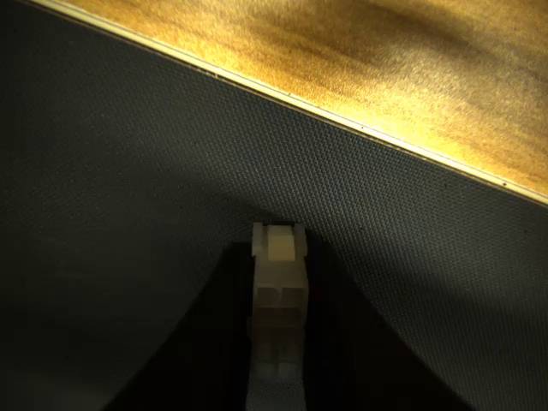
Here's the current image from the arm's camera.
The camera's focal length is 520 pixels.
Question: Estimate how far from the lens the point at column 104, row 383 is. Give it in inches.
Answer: 5.6

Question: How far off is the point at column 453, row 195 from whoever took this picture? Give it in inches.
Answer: 4.7

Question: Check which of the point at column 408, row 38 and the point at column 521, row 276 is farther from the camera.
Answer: point at column 521, row 276

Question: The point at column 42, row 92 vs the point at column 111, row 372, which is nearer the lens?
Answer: point at column 42, row 92

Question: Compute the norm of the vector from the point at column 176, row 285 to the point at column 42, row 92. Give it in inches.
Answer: 2.1

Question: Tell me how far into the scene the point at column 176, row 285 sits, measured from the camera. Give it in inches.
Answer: 5.1

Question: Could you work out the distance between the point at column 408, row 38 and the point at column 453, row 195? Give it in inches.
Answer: 1.4

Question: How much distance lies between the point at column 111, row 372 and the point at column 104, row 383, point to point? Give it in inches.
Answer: 0.2

